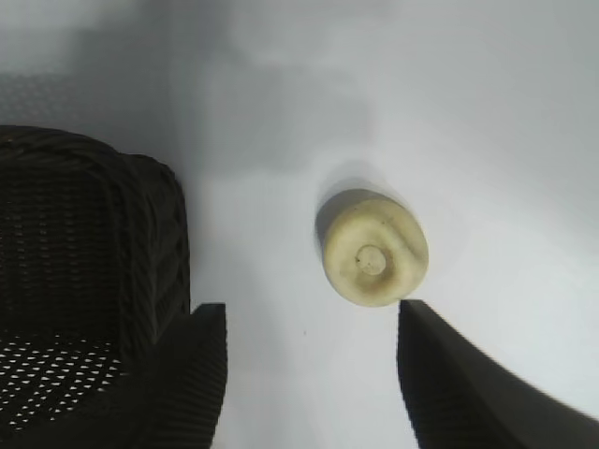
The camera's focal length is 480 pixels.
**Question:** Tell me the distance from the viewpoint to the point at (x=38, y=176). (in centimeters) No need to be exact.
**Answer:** 29 centimeters

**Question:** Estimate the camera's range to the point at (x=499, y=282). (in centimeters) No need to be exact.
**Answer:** 26 centimeters

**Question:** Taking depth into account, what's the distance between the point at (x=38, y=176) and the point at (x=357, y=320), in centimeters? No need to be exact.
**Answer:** 21 centimeters

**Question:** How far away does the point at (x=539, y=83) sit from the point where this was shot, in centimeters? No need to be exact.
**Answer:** 23 centimeters

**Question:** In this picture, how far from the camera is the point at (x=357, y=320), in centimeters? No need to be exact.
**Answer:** 29 centimeters

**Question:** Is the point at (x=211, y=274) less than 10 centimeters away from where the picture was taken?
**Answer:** no

